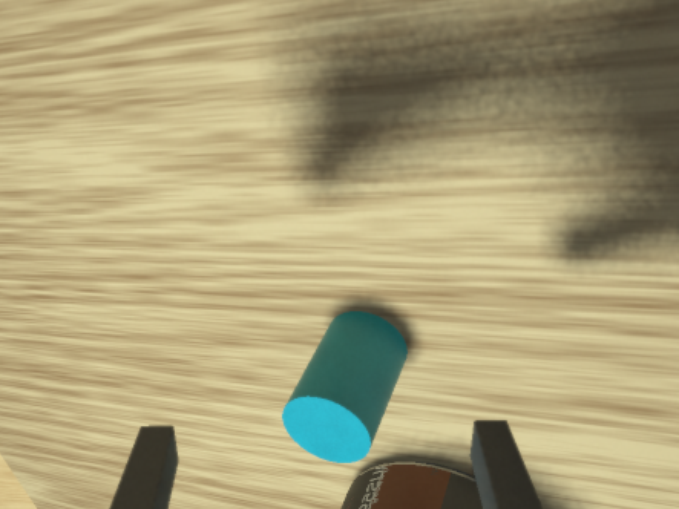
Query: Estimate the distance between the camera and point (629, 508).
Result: I'd estimate 24.2 cm.
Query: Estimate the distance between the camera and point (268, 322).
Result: I'd estimate 25.1 cm.
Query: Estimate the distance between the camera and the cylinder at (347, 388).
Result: I'd estimate 20.7 cm.
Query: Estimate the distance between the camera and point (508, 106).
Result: I'd estimate 17.5 cm.
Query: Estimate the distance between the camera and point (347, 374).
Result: I'd estimate 21.1 cm.
